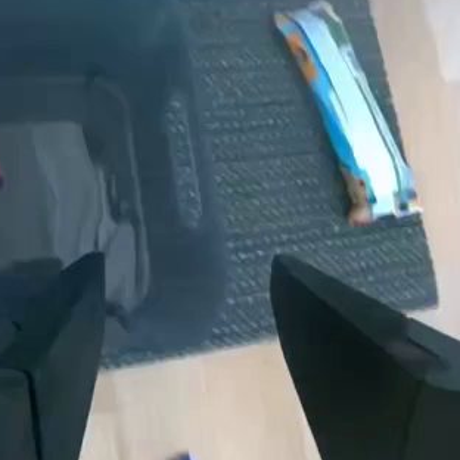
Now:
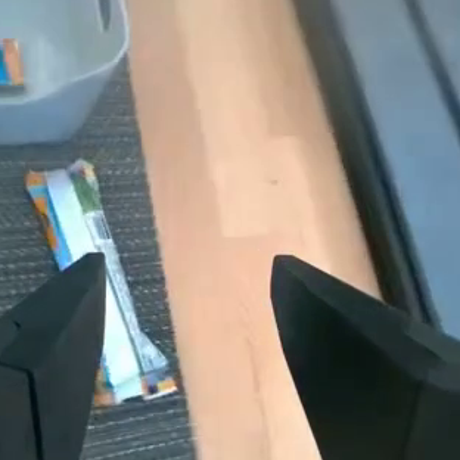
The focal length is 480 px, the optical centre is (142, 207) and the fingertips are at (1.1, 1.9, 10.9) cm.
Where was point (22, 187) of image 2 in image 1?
[270, 26]
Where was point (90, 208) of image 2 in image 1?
[342, 43]
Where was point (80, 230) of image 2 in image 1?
[337, 62]
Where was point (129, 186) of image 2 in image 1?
[358, 29]
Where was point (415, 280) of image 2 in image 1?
out of view
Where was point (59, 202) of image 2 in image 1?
[314, 37]
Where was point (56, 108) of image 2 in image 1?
out of view
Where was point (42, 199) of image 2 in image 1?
[294, 36]
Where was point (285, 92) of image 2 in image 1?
out of view
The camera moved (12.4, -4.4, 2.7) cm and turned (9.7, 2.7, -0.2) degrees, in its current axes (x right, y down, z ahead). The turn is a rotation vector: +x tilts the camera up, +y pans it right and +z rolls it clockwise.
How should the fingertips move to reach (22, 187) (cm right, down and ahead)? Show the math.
In image 1: (270, 26)
Lens distortion: small
Without the rotation = (270, 26) rotated by (-9.7, -2.7, 0.2) degrees = (241, 116)
Shift in x = 241 - 22 = 219 px
Pixels from centre = 241 - 142 = 99 px
Depth = (focal length * move right - pixels from centre * move ahead) / shift = (480 * 12.4 - 99 * 2.7) / 219 = (5952 - 267.3) / 219 = 5684.7 / 219 = 26.0 cm
Right of the camera = (x - centre x) * depth / focal length = (22 - 142) * 26.0 / 480 = -6.5 cm
Down from the camera = (y - centre y) * depth / focal length = (187 - 207) * 26.0 / 480 = -1.1 cm
Offset = (right, down, depth) - fingertips = (-6.5, -1.1, 26.0) - (1.1, 1.9, 10.9) = (-7.6, -3.0, 15.1) cm
If I closed now, would that point be between the fingertips? no
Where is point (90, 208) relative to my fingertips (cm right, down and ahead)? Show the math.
In image 1: (342, 43)
Lens distortion: small
Without the rotation = (342, 43) rotated by (-9.7, -2.7, 0.2) degrees = (309, 132)
Shift in x = 309 - 90 = 219 px
Pixels from centre = 309 - 142 = 167 px
Depth = (focal length * move right - pixels from centre * move ahead) / shift = (480 * 12.4 - 167 * 2.7) / 219 = (5952 - 450.9) / 219 = 5501.1 / 219 = 25.1 cm
Right of the camera = (x - centre x) * depth / focal length = (90 - 142) * 25.1 / 480 = -2.7 cm
Down from the camera = (y - centre y) * depth / focal length = (208 - 207) * 25.1 / 480 = 0.1 cm
Offset = (right, down, depth) - fingertips = (-2.7, 0.1, 25.1) - (1.1, 1.9, 10.9) = (-3.8, -1.8, 14.2) cm
If I closed now, would that point be between the fingertips? no
